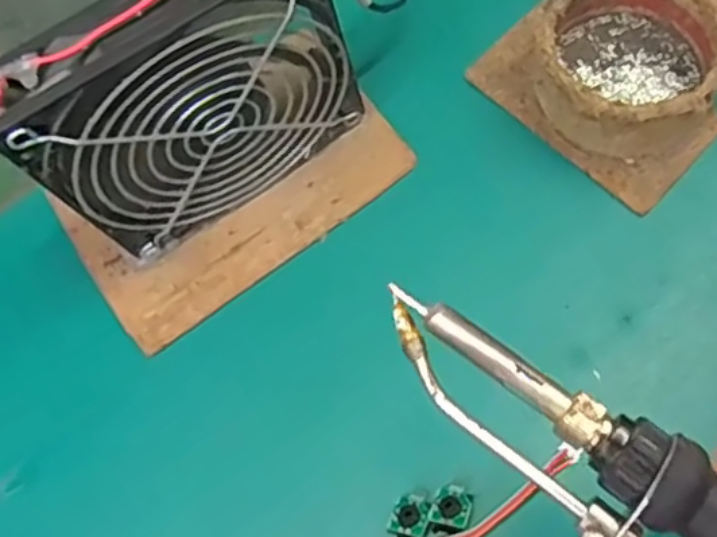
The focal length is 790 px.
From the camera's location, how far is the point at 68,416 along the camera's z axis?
355 millimetres

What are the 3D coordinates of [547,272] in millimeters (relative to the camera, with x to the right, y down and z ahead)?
(84, 1, 340)

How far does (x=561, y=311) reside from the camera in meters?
0.334

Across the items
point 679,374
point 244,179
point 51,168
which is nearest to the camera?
point 51,168

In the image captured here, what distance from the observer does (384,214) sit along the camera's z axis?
35.9cm

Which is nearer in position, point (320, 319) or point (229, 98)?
point (229, 98)

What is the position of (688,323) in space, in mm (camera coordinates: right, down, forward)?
(140, 23, 322)

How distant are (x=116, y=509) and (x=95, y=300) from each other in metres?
0.087

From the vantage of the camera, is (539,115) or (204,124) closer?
(204,124)

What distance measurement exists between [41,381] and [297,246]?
0.389 feet

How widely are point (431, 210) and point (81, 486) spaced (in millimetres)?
181

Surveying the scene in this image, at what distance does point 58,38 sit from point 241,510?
0.624 ft

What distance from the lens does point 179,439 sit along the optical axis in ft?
1.137

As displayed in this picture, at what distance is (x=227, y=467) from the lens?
1.123 feet

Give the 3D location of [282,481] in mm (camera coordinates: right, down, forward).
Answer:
(-28, 83, 337)

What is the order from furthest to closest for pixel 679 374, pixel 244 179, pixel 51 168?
pixel 244 179
pixel 679 374
pixel 51 168

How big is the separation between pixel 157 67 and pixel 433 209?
5.33 inches

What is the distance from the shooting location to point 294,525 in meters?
0.330

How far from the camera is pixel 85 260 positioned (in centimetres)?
37.2

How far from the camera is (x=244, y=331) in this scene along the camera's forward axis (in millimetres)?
355

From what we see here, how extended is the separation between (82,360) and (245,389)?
0.071 metres

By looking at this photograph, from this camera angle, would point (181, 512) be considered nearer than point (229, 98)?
No

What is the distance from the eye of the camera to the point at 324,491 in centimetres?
33.3
